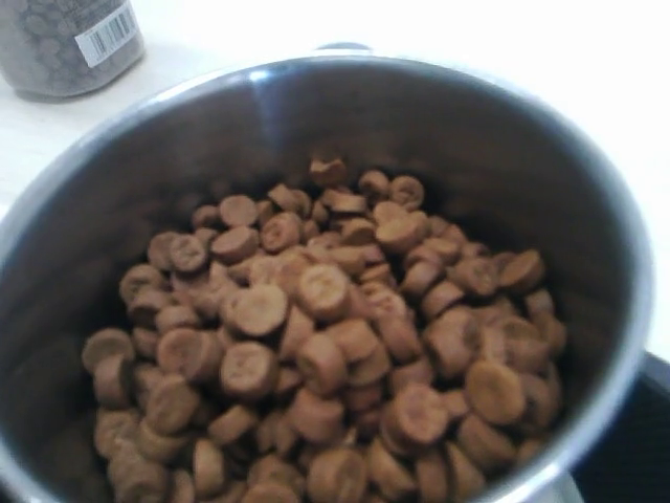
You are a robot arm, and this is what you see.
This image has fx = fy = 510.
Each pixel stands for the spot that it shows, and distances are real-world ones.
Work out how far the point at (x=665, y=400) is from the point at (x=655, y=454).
0.8 cm
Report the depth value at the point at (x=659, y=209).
17.9 cm
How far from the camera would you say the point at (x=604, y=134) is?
21.3 cm
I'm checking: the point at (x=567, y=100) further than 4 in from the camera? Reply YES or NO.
YES
